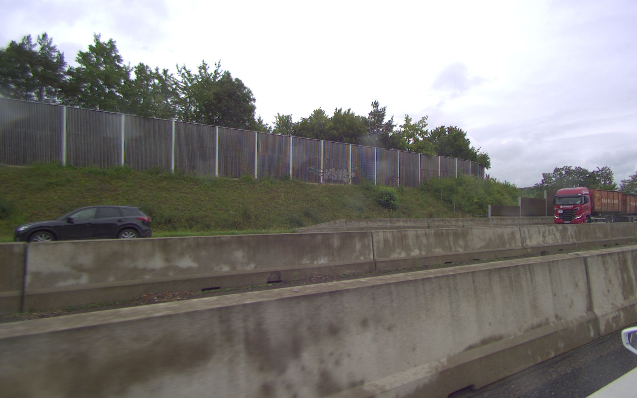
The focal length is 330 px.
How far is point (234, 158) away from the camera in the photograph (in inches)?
1313

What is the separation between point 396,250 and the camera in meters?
7.76

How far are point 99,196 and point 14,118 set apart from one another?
917 cm

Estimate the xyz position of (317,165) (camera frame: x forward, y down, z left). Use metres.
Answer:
(38.23, -3.77, 0.14)

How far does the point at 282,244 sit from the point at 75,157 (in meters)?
28.4

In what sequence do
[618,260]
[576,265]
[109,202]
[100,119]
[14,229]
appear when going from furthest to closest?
1. [100,119]
2. [109,202]
3. [14,229]
4. [618,260]
5. [576,265]

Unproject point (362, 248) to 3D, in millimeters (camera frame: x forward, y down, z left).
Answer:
(7338, 1082, -1001)

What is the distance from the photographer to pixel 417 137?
50603 millimetres

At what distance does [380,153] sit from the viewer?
141ft

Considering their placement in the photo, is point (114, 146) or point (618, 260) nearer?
point (618, 260)

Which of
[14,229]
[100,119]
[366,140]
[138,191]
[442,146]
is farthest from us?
[442,146]

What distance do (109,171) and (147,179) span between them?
285 centimetres

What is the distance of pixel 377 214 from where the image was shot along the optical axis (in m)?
31.8

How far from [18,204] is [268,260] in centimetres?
2363

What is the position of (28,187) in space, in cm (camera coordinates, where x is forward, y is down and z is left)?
(2266, -72, 1992)

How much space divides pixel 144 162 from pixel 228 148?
7.64 m

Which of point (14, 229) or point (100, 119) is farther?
point (100, 119)

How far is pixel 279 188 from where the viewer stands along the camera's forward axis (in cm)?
3307

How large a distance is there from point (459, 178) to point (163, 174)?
37.9 m

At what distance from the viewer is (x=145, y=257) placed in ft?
17.0

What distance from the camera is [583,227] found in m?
12.7

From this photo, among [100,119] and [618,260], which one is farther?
[100,119]

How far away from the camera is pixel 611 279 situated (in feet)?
13.7
